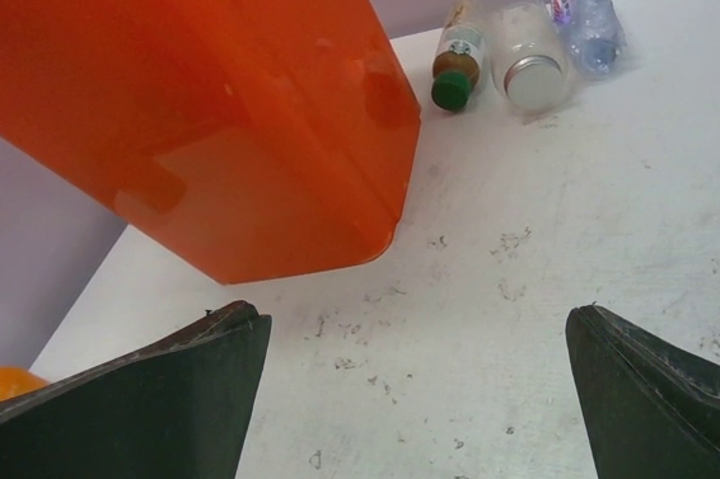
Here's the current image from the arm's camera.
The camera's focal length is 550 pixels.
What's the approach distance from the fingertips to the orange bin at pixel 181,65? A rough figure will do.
About 23 cm.
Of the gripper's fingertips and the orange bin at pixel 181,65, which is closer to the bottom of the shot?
The gripper's fingertips.
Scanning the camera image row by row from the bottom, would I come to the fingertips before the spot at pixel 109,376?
No.
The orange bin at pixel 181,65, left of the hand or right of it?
Left.
